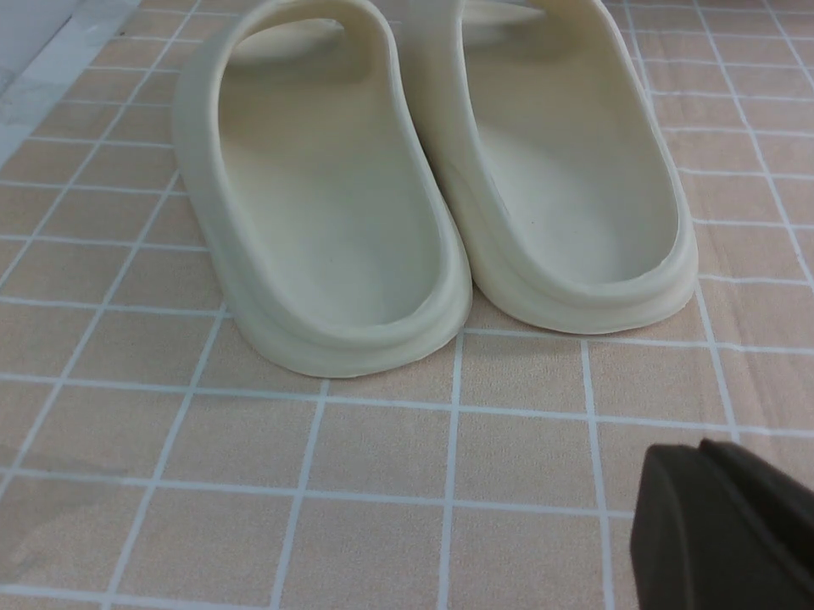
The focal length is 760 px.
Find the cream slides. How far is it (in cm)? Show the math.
Location: (429, 191)
Edge pixels: (194, 208), (657, 127)
Size in pixels = √((657 − 194)² + (208 − 127)²) = 470 px
Actual size ≈ 19.8 cm
Depth = focal length × actual size ÷ size in pixels = 760 × 19.8 ÷ 470 = 32.0 cm
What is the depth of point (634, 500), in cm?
24.5
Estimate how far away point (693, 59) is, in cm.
46.1
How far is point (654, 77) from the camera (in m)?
0.445
